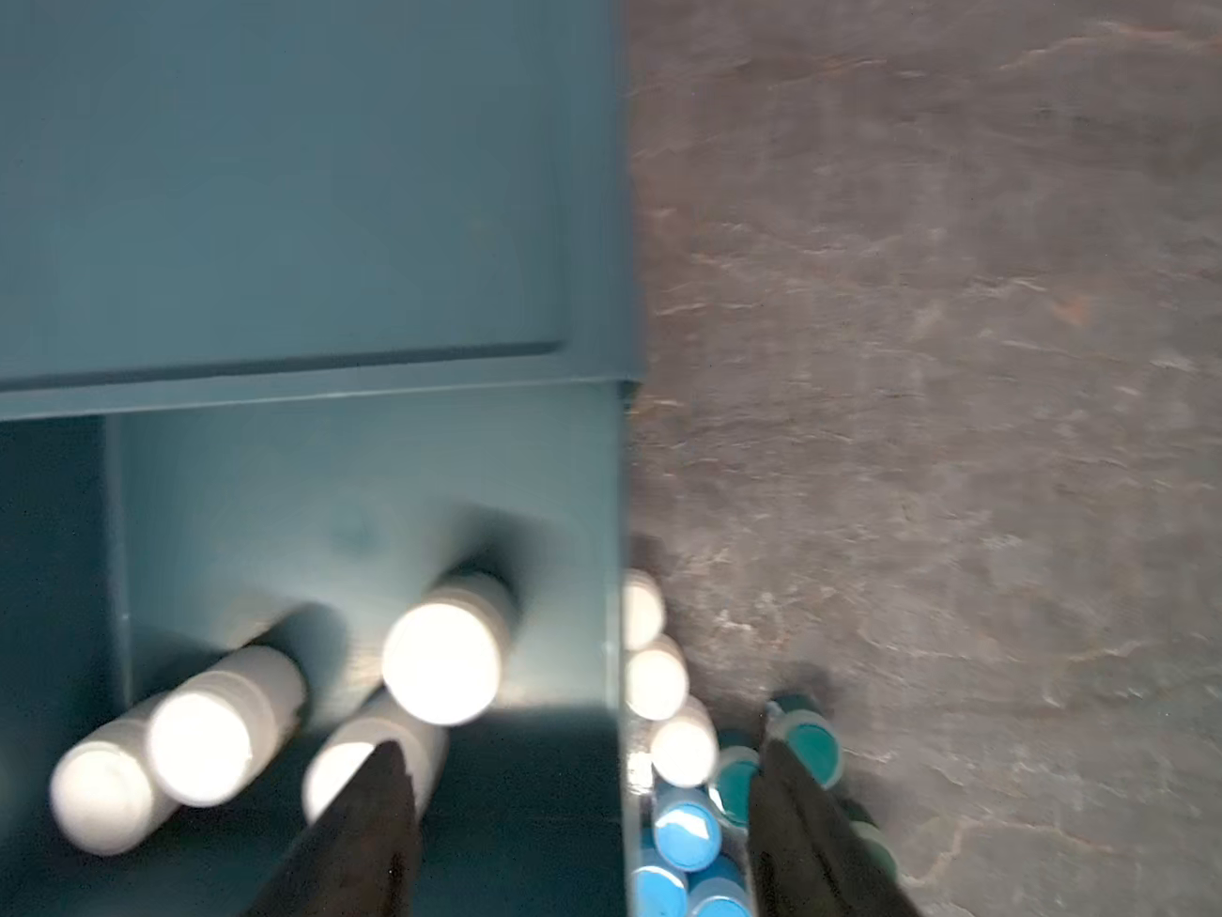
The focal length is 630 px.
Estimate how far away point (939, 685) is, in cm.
34.3
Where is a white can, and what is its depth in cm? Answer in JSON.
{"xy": [111, 803], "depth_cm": 18.7}
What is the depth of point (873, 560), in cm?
34.7
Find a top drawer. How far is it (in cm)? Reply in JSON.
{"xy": [248, 165], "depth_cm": 14.1}
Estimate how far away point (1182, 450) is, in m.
0.339
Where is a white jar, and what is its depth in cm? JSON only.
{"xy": [224, 725], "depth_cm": 18.5}
